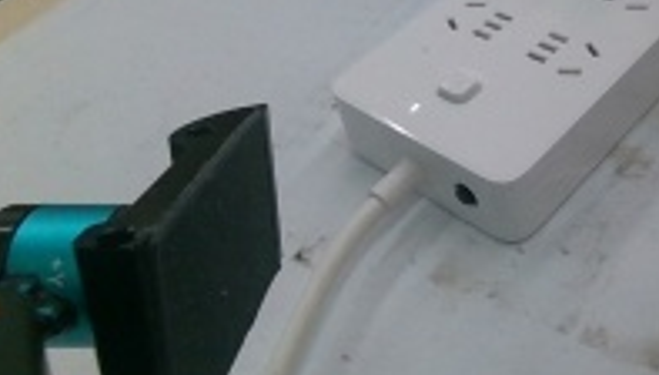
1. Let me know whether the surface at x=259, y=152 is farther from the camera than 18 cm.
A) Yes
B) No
B)
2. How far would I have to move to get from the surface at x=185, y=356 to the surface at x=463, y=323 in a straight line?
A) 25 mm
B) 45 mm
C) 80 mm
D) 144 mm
D)
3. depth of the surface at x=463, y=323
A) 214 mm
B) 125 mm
A)
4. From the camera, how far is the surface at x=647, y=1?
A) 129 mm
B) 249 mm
B)
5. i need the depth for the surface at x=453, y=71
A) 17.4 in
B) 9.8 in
B)
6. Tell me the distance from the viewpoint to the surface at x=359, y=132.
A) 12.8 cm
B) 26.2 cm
B)
